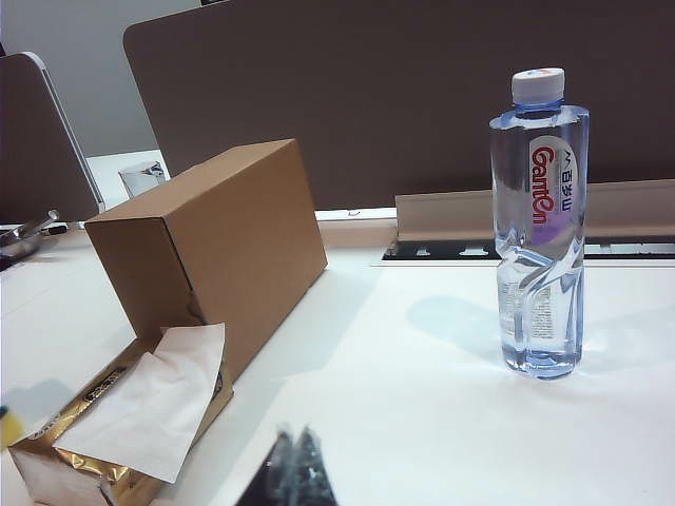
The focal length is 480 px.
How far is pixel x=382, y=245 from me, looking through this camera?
Around 68 cm
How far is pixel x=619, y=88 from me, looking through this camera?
Around 56 cm
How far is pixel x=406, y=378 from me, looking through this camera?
Around 42 cm
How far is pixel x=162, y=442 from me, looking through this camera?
Around 34 cm
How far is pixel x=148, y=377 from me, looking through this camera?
Around 38 cm
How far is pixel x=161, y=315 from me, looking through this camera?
Around 43 cm
